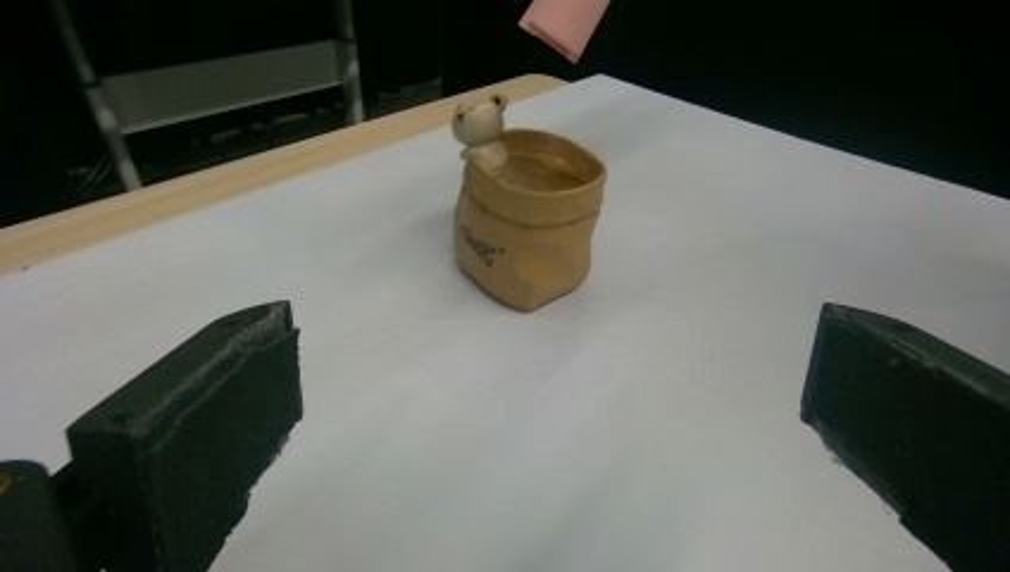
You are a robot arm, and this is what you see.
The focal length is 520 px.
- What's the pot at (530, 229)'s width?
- Probably around 7.7 centimetres.
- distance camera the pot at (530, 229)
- About 25.8 centimetres.
